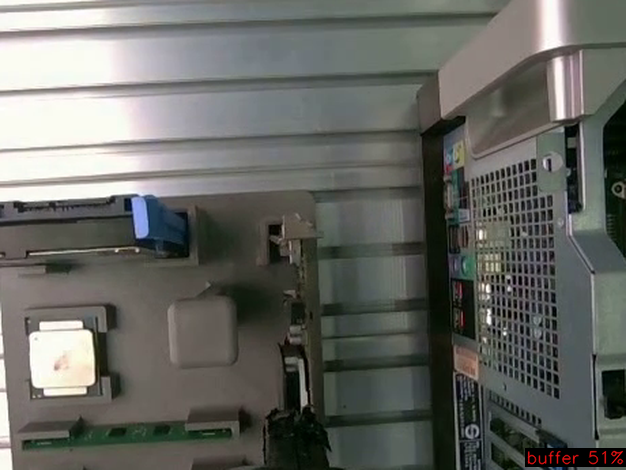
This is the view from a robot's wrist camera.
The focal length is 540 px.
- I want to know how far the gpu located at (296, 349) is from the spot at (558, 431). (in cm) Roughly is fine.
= 14
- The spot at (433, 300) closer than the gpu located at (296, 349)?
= No.
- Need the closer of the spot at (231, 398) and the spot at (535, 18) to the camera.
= spot at (535, 18)
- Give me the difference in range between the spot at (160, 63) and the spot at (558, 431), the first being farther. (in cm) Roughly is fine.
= 13
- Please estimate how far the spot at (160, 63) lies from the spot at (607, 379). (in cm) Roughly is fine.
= 32
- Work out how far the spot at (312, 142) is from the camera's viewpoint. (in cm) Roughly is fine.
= 38
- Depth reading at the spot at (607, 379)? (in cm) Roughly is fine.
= 22
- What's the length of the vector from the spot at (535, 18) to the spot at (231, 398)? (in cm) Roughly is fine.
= 28
